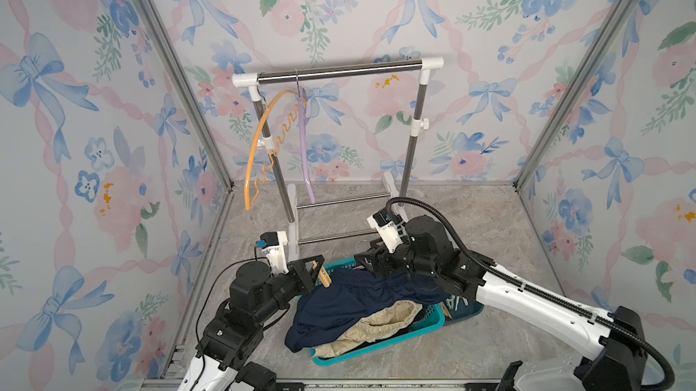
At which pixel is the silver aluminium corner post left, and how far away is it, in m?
(196, 111), 0.989 m
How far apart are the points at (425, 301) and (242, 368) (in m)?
0.464
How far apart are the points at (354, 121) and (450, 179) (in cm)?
48.1
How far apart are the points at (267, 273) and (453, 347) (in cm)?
59.1
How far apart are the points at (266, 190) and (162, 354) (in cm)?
63.0
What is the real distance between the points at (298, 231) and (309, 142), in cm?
33.8
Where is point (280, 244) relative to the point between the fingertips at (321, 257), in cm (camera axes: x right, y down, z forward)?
-7.6, -3.7, -7.3
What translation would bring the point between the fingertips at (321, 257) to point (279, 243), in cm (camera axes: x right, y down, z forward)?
-7.9, -4.1, -7.3
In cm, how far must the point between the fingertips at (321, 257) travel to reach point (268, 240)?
13.6
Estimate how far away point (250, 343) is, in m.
0.506
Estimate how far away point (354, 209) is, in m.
1.156
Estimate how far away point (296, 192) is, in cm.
118.4
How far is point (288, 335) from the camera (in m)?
0.750
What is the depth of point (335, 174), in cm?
124.3
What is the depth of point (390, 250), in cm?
64.4
